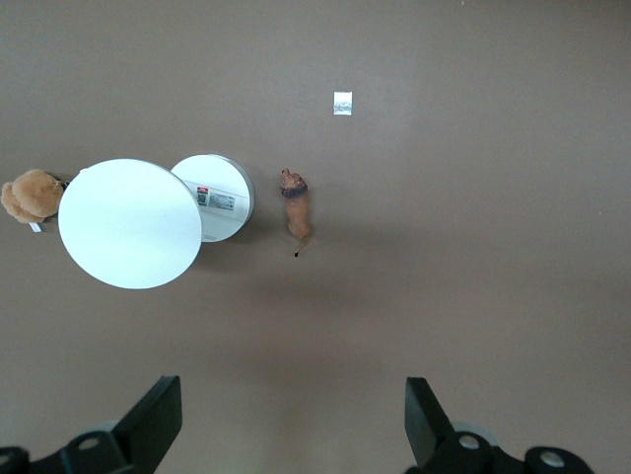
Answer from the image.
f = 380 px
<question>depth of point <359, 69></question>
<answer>In camera coordinates, point <359, 69> has a depth of 502 mm.</answer>
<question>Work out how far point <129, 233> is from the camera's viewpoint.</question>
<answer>The range from the camera to point <129, 233> is 331 mm.</answer>
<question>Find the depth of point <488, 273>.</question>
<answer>Point <488, 273> sits 567 mm from the camera.</answer>
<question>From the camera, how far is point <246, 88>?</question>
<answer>The picture puts point <246, 88> at a depth of 508 mm.</answer>
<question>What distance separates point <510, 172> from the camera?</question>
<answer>Looking through the camera, point <510, 172> is about 532 mm away.</answer>
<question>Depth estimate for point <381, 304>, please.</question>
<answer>Relative to the camera, point <381, 304> sits at a depth of 579 mm.</answer>
